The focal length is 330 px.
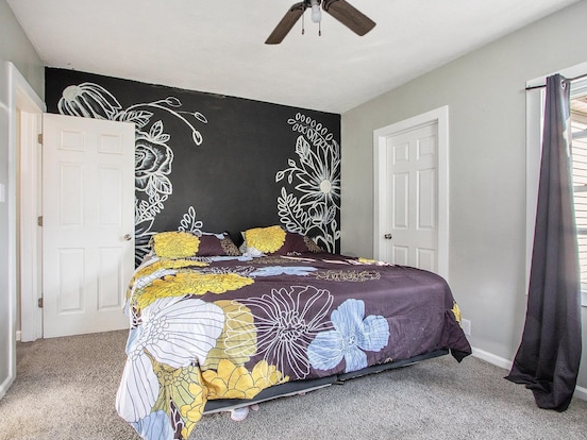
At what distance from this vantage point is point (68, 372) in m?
2.19

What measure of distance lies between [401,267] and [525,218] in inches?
35.0

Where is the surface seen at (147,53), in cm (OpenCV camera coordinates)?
(-122, -138, 272)

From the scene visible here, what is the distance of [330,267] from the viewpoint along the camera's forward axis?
244 centimetres

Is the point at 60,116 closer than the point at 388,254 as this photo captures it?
Yes

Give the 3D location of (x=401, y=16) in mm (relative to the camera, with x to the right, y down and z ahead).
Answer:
(718, -1363, 2279)

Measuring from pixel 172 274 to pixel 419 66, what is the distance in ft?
8.86

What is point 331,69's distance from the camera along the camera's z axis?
10.1 feet

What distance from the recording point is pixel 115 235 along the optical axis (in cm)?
309

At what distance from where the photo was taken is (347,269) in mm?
2358

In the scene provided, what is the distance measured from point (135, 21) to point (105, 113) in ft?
3.94

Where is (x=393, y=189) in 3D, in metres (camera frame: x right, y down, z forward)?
(1.06, -0.32, 3.62)

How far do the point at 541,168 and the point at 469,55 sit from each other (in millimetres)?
1170

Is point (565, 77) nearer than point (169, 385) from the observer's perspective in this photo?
No

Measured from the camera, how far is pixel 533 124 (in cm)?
236

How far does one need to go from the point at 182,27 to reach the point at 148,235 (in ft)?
6.35

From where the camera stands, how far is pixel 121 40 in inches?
98.8

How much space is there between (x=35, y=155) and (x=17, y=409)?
2.05m

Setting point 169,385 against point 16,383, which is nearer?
point 169,385

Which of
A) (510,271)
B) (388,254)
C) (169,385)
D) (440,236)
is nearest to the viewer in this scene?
(169,385)

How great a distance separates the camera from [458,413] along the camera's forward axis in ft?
6.02

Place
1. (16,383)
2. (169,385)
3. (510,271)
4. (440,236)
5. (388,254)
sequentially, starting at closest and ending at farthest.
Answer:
(169,385)
(16,383)
(510,271)
(440,236)
(388,254)

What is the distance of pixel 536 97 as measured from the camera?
235 cm
